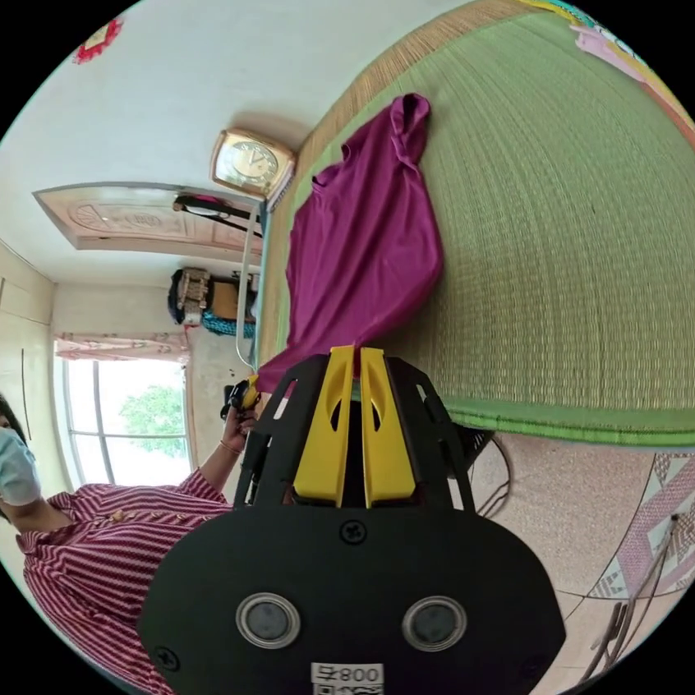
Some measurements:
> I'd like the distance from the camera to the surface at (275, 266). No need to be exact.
90 cm
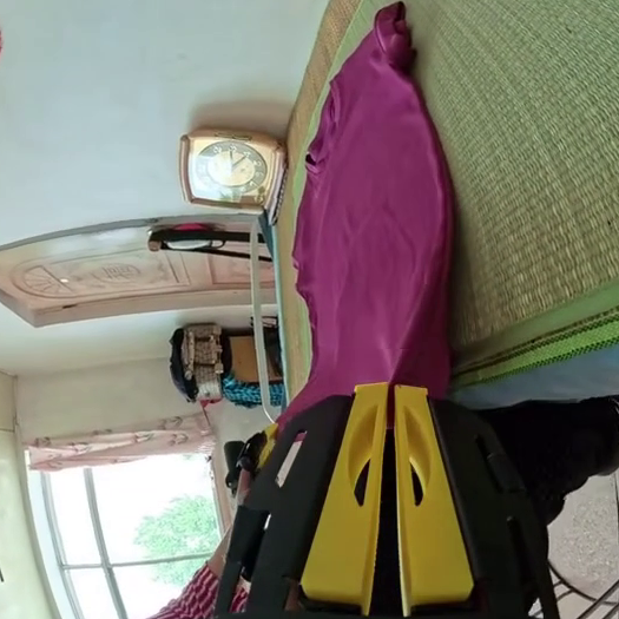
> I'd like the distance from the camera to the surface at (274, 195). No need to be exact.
129 cm
